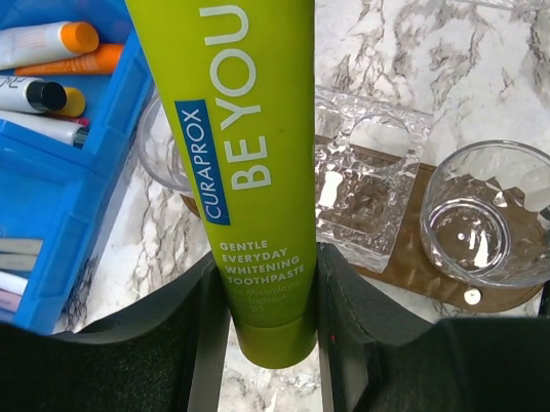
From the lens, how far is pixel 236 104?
8.6 centimetres

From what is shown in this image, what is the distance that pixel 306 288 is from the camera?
4.65 inches

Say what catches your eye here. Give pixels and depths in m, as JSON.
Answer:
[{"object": "tube", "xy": [244, 135], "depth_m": 0.089}, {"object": "tray", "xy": [490, 296], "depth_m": 0.285}]

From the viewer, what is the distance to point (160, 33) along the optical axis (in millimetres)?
81

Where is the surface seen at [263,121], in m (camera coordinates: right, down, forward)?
(-0.002, -0.019, 0.088)

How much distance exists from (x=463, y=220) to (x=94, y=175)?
305 mm

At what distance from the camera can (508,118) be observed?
1.113ft

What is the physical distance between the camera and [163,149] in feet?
0.964

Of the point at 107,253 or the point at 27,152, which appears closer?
the point at 27,152

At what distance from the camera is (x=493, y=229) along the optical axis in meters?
0.288

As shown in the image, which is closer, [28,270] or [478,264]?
[478,264]

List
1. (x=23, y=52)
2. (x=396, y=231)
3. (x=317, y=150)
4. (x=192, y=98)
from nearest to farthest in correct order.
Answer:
(x=192, y=98)
(x=396, y=231)
(x=317, y=150)
(x=23, y=52)

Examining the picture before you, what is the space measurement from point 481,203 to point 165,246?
270 millimetres

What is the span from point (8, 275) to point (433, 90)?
16.92 inches

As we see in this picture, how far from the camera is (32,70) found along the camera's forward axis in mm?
440

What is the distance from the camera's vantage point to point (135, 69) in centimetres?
37.5

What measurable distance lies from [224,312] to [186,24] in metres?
0.083

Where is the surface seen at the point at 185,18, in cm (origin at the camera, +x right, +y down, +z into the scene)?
(-1.7, -3.6, 7.8)
